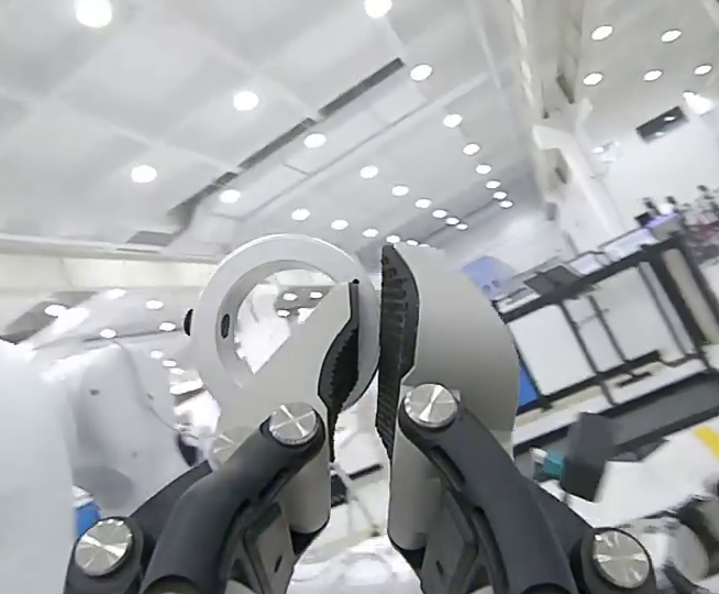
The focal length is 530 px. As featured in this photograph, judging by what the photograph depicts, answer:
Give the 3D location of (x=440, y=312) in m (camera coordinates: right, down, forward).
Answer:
(0.015, 0.004, 0.110)

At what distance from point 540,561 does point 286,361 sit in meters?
0.058

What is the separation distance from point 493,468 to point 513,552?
1.4cm

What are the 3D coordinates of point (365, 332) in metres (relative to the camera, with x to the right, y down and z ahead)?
(-0.001, 0.009, 0.126)

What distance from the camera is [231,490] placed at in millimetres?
78

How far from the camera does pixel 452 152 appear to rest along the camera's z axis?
589.6 centimetres

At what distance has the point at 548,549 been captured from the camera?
69mm

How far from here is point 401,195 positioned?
613.1cm

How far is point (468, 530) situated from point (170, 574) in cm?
4.0

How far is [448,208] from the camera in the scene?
6144mm

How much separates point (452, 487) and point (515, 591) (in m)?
0.019

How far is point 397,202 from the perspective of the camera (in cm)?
618.3

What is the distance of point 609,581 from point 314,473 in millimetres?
46

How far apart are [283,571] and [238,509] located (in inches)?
0.76

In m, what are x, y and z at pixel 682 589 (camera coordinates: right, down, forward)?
(0.213, 0.197, 0.347)

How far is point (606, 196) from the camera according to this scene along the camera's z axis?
5286mm

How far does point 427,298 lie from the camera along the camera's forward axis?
0.365 ft

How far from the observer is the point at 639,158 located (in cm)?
506.8
